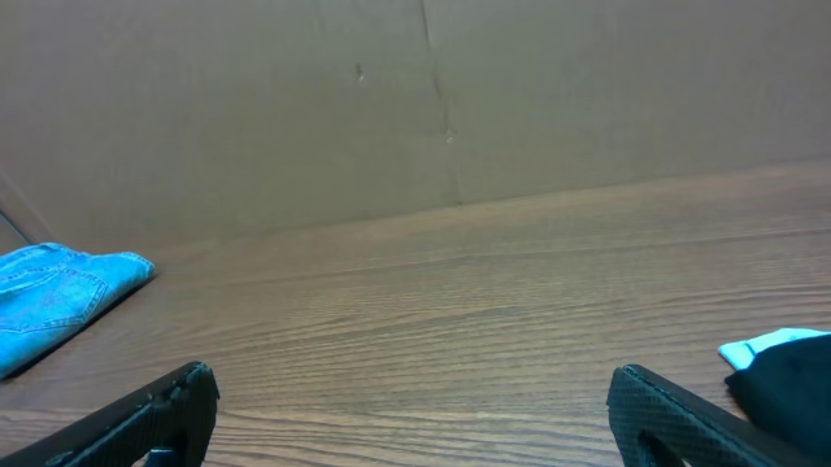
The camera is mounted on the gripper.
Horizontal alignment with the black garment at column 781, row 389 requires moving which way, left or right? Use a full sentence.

Relative to my fingers, the black garment is on my right.

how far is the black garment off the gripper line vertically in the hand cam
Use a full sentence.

According to the wrist camera, the black garment sits relative to the claw's center line at 10.9 cm down.

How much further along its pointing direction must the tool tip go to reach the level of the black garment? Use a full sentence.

The forward offset of the black garment from the gripper's fingertips along the approach axis is 10.8 cm.

